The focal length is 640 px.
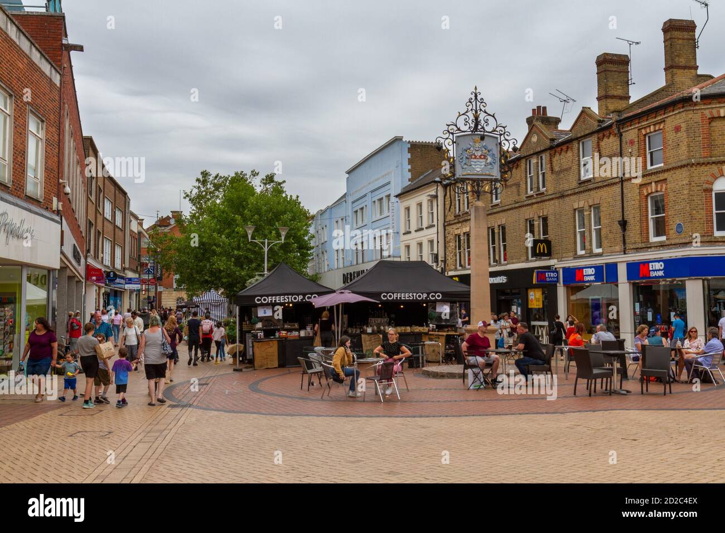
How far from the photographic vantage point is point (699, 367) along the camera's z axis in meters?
15.0

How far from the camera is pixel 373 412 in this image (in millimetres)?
11883

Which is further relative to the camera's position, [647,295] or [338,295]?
[647,295]

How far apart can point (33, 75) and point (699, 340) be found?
18.1 m

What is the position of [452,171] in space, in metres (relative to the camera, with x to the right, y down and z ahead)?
(2.68, -2.81, 19.16)

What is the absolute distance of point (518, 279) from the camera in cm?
3328

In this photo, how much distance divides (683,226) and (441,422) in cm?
1730

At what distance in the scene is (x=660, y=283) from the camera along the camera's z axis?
2533 cm

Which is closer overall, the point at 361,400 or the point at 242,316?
the point at 361,400

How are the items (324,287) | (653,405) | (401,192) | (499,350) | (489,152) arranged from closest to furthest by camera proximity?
(653,405) → (499,350) → (489,152) → (324,287) → (401,192)

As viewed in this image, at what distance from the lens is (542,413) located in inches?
451

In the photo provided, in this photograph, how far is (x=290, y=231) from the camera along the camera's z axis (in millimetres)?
50656

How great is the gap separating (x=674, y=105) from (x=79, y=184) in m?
25.2

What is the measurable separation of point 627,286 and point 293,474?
22.9 metres

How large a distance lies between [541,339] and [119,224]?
34.4 meters

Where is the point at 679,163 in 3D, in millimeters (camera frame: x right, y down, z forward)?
(11782, -3844, 23938)

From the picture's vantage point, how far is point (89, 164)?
114ft

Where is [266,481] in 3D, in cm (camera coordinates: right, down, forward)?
(-101, 227, 681)

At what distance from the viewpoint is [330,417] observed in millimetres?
11359

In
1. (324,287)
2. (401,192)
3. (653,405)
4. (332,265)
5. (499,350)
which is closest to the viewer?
(653,405)

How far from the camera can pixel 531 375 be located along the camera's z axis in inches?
625

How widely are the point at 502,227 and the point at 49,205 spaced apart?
23968 millimetres

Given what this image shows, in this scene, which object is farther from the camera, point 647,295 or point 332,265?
point 332,265
